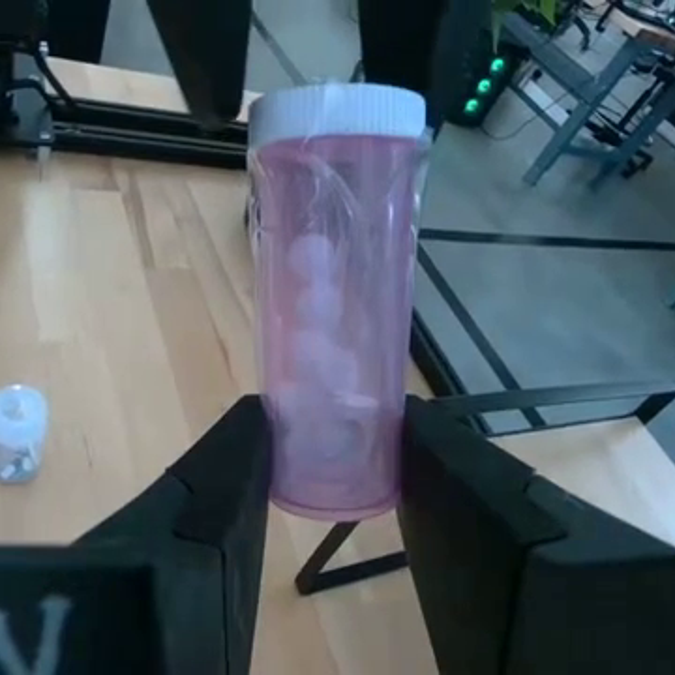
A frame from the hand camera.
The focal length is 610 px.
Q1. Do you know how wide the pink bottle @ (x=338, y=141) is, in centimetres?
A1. 2.3 cm

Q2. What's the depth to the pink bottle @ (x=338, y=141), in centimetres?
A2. 8.2 cm

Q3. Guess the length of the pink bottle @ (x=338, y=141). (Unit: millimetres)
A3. 64 mm

